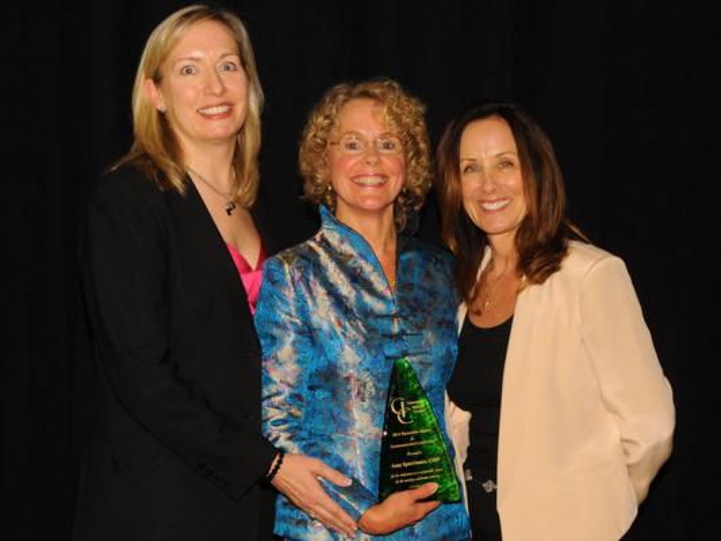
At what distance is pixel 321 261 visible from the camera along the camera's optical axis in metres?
1.93

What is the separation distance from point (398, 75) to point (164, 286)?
126 centimetres

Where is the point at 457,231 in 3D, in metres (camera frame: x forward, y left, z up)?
(2.27, -0.24, 0.09)

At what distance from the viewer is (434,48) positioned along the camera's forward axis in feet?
9.32

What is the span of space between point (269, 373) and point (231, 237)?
1.25 feet

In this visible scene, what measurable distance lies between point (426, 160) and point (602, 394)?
26.4 inches

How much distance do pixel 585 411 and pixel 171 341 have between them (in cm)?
86

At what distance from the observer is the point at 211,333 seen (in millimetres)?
1876

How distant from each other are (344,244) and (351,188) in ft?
0.43

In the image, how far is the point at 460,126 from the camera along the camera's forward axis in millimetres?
2114

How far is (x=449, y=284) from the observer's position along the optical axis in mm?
2118

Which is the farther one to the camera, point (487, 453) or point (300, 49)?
point (300, 49)

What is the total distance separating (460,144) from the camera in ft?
6.93

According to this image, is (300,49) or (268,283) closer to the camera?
(268,283)

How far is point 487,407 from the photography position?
200 centimetres

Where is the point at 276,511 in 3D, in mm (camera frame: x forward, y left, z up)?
(1935, 175, -505)

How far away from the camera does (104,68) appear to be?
264 cm

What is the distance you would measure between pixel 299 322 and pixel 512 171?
1.95 feet

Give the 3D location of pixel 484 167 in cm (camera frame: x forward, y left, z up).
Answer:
(207, -28, 23)

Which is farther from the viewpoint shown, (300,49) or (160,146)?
(300,49)

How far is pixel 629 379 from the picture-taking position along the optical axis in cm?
188
